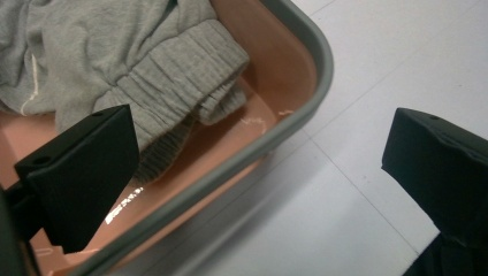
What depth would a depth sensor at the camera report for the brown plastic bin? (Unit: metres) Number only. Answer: 0.158
